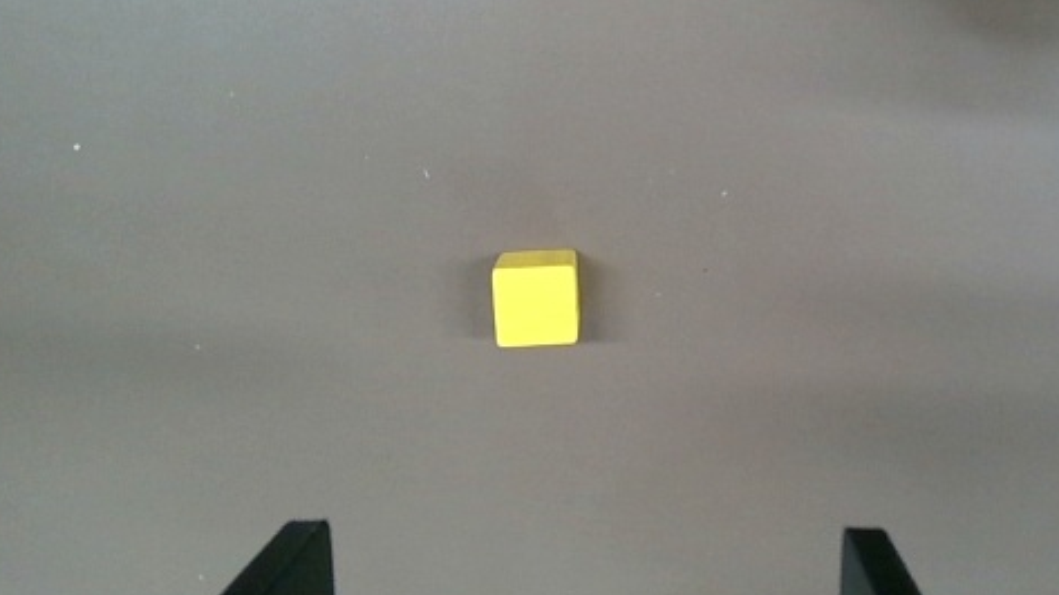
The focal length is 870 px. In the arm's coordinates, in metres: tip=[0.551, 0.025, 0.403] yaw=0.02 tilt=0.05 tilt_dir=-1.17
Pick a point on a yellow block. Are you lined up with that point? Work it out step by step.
Yellow block: pixel (536, 285)
Spot straight below the gripper: (617, 225)
Gap right in the image: about -0.049 m
Gap up in the image: about -0.028 m
Image right, in the arm's axes = (cos(yaw), sin(yaw)) = (cos(0.02), sin(0.02)) = (1.000, 0.020)
Image up, in the arm's axes = (-sin(yaw), cos(yaw)) = (-0.020, 1.000)
Move = gap right * image right + gap up * image up = -0.049 * (1.000, 0.020) + (-0.028) * (-0.020, 1.000) = (-0.048, -0.029) m
Goal = tip + move = (0.551, 0.025) + (-0.048, -0.029) = (0.503, -0.004) m
Distance to move = sqrt((-0.048)^2 + (-0.029)^2) = 0.056 m
Lined up (within 0.02 m)? 0.056 >= 0.02, so no
